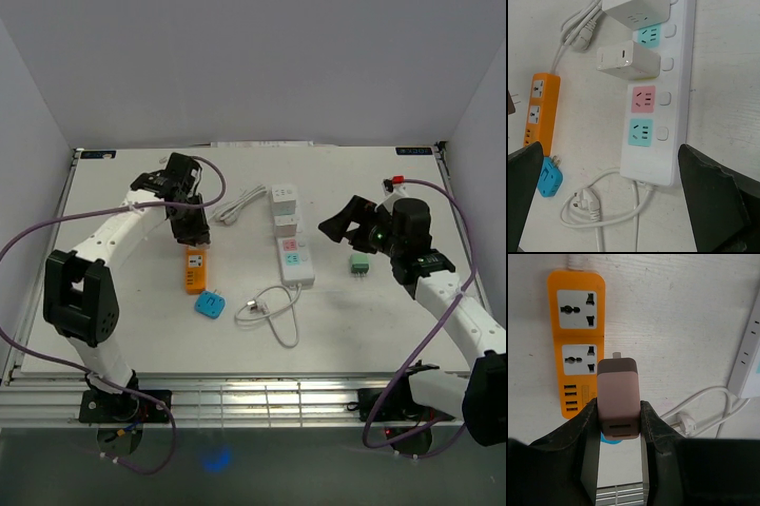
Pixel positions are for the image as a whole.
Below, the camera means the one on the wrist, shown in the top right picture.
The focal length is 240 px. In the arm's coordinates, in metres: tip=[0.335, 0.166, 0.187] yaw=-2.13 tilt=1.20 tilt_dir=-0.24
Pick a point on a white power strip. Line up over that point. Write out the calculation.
White power strip: pixel (669, 94)
Going straight down, the gripper lands at: (708, 159)
Error right in the picture ~ -0.029 m
Error up in the picture ~ 0.075 m
Picture right, in the arm's axes = (cos(yaw), sin(yaw)) = (cos(-2.13), sin(-2.13)) = (-0.531, -0.848)
Picture up, in the arm's axes = (-sin(yaw), cos(yaw)) = (0.848, -0.531)
Move = error right * picture right + error up * picture up = -0.029 * (-0.531, -0.848) + 0.075 * (0.848, -0.531) = (0.079, -0.015) m
Goal = tip + move = (0.335, 0.166) + (0.079, -0.015) = (0.414, 0.151) m
Distance to move = sqrt(0.079**2 + (-0.015)**2) = 0.080 m
Lined up before moving (within 0.02 m)? 0.080 >= 0.02, so no
